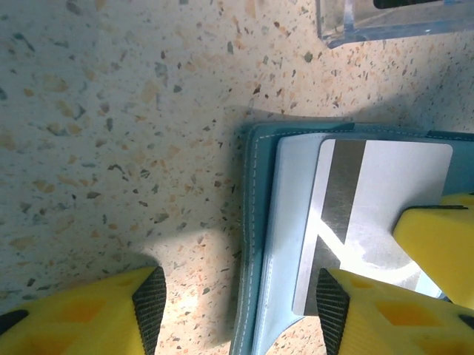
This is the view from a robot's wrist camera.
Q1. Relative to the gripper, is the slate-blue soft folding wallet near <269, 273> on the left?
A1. no

